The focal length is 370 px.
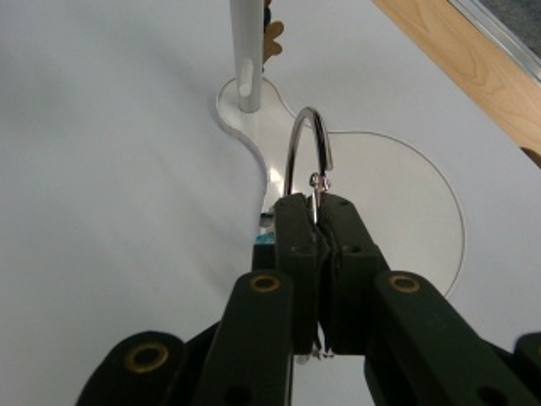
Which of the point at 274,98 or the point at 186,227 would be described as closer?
the point at 186,227

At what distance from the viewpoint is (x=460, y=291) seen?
297 millimetres

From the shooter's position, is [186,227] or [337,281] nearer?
[337,281]

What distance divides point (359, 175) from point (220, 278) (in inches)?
5.62

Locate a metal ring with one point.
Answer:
[308, 148]

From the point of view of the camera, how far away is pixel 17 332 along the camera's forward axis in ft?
0.923

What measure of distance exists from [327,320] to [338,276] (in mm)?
11

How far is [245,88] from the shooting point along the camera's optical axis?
0.285m

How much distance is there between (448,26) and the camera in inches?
15.34

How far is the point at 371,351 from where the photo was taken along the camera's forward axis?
0.252ft

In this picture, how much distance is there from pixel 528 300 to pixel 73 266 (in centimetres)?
37.1

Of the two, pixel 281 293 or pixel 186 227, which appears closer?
pixel 281 293

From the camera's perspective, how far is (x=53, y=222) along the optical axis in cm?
30.3

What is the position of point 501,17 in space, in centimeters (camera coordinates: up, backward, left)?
(58.1, -112.4, -72.5)

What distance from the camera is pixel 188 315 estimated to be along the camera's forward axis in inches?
11.33

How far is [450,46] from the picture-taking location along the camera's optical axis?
1.258ft

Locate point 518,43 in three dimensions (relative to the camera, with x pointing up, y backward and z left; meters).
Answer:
(0.492, -1.103, -0.764)

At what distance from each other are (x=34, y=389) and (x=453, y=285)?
1.069 feet
